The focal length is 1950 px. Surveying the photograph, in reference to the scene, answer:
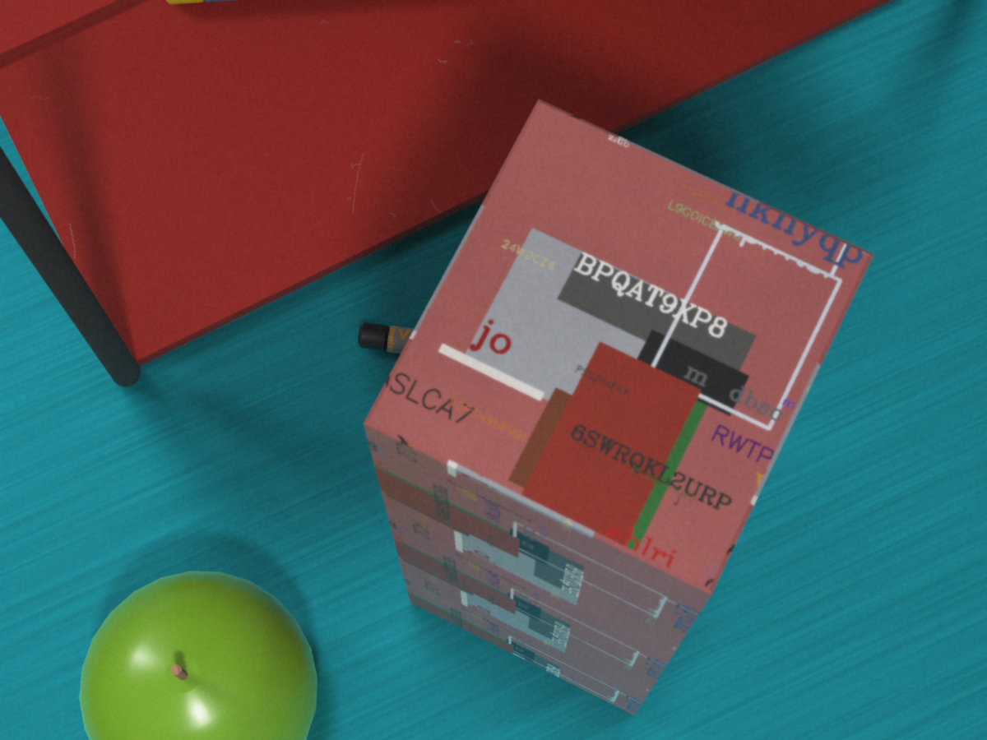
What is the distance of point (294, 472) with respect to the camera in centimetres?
54.7

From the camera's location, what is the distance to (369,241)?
22.06 inches

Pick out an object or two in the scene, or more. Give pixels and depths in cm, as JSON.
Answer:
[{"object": "box", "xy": [600, 400], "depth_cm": 34.7}]

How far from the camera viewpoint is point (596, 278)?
354 millimetres

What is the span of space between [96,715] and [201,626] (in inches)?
1.36

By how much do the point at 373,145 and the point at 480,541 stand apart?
0.657 feet

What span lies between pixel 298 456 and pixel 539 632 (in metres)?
0.108

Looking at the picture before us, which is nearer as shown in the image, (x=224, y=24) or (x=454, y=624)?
(x=454, y=624)

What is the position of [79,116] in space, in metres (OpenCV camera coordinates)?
(-0.121, -0.074, 0.571)

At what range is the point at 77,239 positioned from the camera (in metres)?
0.561

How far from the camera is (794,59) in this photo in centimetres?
58.2

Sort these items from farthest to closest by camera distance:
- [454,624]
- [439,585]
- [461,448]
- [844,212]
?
[844,212], [454,624], [439,585], [461,448]

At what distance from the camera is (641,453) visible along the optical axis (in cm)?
34.5

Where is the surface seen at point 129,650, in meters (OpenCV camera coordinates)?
(-0.090, 0.069, 0.480)

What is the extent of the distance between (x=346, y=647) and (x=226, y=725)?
0.064m

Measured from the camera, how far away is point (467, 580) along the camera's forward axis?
45.2 cm

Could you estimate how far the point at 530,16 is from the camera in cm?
58.0

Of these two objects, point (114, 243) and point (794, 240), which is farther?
point (114, 243)
